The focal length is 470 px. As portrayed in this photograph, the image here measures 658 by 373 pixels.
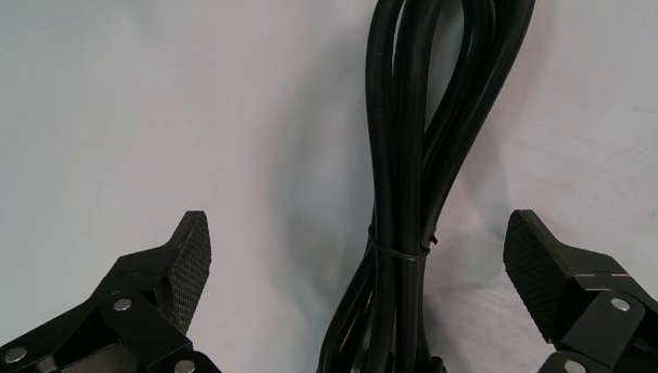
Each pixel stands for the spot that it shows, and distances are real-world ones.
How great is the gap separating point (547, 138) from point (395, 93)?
5.5 centimetres

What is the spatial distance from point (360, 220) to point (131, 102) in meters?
0.115

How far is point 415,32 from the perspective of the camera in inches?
5.01

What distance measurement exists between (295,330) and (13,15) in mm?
198

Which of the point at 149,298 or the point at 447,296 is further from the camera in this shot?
the point at 447,296

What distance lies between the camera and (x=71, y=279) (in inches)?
9.88

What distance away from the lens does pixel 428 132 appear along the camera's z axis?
5.73 inches

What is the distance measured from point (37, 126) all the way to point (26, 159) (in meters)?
0.021

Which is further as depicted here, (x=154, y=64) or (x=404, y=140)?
(x=154, y=64)

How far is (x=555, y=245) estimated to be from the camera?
12.8cm

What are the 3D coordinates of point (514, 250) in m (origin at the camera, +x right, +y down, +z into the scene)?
(0.058, 0.020, 0.147)

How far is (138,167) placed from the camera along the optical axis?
21.6 cm

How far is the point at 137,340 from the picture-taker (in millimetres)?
92

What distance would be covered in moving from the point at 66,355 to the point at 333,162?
0.363ft

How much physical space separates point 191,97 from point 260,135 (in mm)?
35

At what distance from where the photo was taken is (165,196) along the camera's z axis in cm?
21.4

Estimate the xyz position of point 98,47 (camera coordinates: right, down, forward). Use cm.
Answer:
(-10.2, -6.1, 20.8)

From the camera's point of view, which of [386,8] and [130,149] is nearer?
[386,8]

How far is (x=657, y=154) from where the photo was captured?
0.141 metres

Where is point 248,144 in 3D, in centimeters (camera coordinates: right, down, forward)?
(-3.3, -1.7, 19.2)

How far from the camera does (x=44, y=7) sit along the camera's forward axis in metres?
0.214
